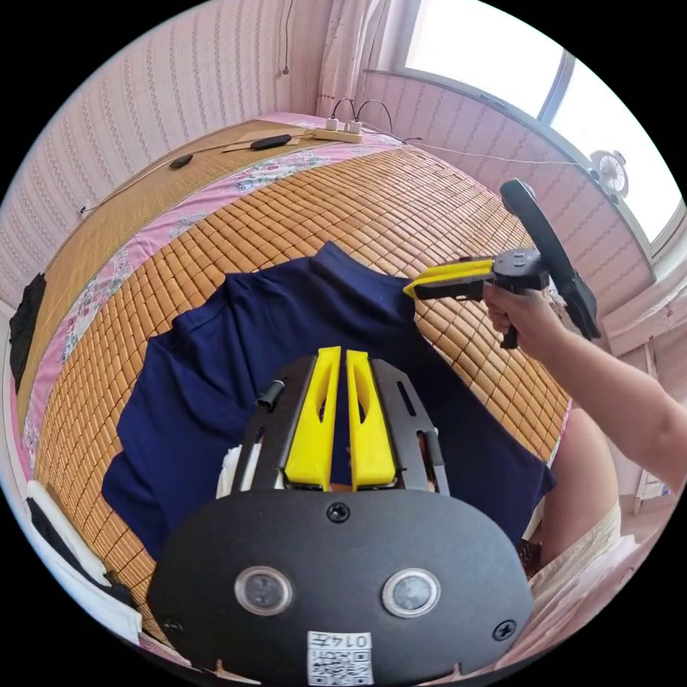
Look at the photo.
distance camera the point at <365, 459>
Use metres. 0.064 m.
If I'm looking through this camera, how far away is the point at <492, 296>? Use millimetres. 192 mm.
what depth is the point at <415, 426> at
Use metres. 0.074 m.
